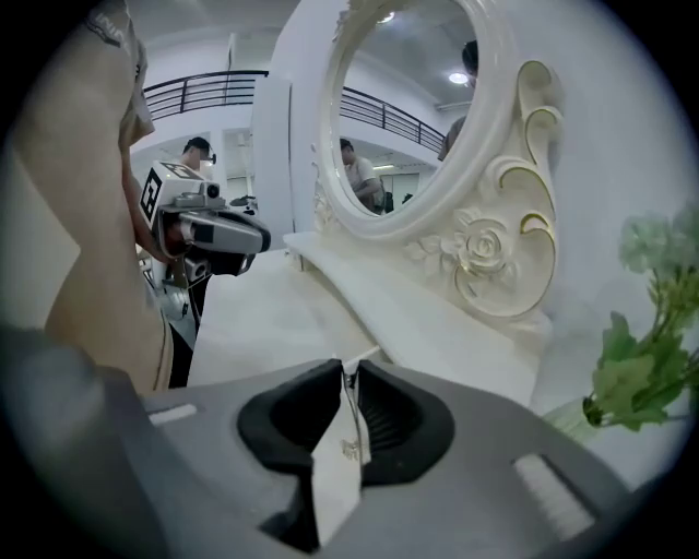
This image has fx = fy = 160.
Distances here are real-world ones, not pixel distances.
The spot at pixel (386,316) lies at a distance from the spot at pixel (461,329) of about 10.1 cm.
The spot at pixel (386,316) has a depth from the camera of 21.0 cm.
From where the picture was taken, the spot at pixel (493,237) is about 14.8 cm away.
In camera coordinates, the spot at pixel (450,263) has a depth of 21.7 cm.
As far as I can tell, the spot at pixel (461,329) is 18.5 cm from the camera.
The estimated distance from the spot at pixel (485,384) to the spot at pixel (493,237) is 15.5 cm.
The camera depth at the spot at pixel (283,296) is 40.7 cm.
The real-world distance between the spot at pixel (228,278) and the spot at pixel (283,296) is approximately 25.1 cm.
